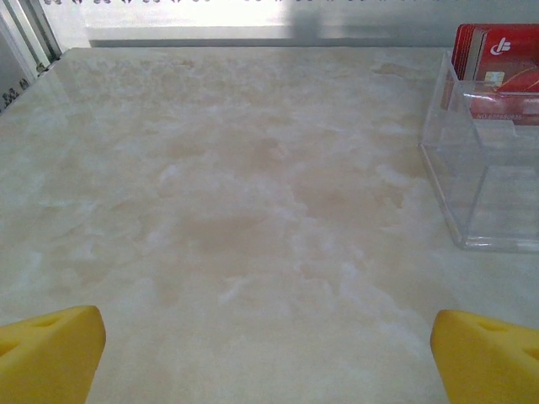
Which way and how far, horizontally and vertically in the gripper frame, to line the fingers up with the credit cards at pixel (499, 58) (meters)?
Right 0.14 meters, then up 0.06 meters
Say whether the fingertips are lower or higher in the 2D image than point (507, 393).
Higher
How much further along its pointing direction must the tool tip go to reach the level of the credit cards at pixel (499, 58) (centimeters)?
15 centimeters
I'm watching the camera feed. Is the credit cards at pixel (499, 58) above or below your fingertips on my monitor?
Above
